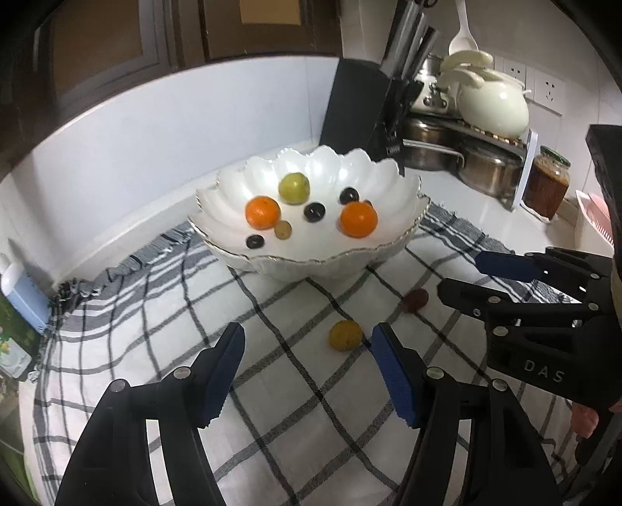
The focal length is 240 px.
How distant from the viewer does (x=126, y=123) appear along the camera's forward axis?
0.22 meters

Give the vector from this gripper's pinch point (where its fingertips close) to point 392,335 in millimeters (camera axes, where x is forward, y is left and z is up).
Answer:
(-29, -38, 3)

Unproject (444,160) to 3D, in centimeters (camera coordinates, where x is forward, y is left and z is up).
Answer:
(44.4, -30.9, 23.8)

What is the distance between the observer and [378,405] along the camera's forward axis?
0.509 ft

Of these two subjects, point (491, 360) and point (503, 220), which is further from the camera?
point (503, 220)

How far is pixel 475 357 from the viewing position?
16.8cm

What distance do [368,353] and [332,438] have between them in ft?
0.26

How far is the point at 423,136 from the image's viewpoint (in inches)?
15.96

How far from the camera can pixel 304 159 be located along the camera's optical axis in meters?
0.38

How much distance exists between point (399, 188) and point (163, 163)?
1.173 feet

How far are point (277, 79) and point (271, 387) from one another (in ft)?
1.54

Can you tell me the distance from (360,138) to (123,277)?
435 mm

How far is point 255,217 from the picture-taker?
0.29 metres

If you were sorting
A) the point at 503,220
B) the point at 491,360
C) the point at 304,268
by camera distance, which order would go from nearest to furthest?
the point at 491,360 < the point at 304,268 < the point at 503,220

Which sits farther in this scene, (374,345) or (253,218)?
(253,218)

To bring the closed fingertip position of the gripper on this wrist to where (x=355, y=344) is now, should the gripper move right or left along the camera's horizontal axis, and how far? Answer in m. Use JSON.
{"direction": "right", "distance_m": 0.039}

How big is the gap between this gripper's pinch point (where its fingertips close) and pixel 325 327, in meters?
0.09

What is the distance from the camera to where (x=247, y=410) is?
0.16m

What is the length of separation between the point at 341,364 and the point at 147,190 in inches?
14.50

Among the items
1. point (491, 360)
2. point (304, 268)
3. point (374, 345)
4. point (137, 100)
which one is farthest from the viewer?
point (137, 100)

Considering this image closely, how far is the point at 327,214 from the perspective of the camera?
1.079 ft

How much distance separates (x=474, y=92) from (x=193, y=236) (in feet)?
1.77

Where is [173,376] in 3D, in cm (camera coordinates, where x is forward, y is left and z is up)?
(6.9, 4.9, -4.0)

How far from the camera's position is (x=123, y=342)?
0.665 feet

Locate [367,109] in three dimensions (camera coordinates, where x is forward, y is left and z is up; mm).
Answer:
(308, -92, 242)

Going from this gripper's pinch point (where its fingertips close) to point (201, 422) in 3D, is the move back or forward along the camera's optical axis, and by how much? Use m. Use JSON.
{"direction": "back", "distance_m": 0.072}

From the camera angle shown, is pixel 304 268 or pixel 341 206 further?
pixel 341 206
